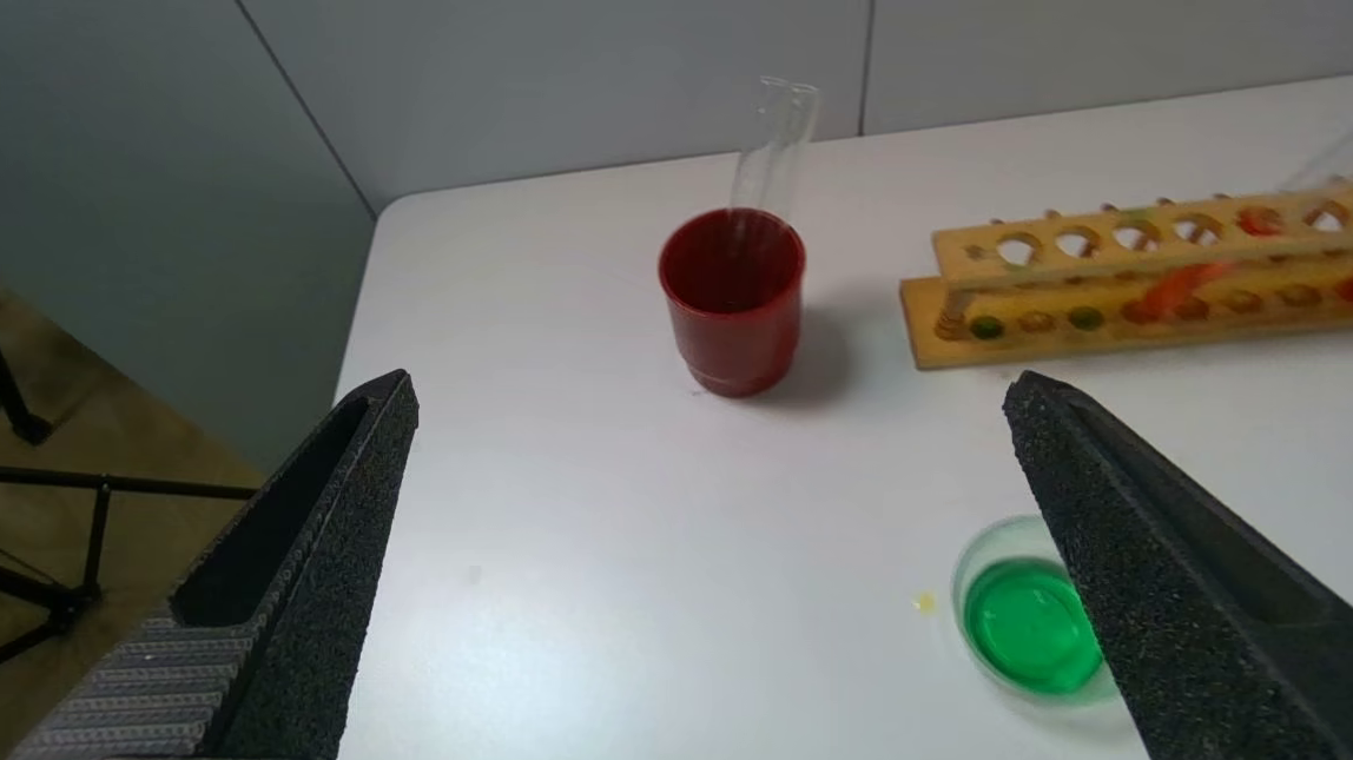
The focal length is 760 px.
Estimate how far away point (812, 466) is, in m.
0.453
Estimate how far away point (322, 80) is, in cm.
53.9
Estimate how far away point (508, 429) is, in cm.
50.0
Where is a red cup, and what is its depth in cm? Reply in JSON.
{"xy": [732, 255], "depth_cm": 46.6}
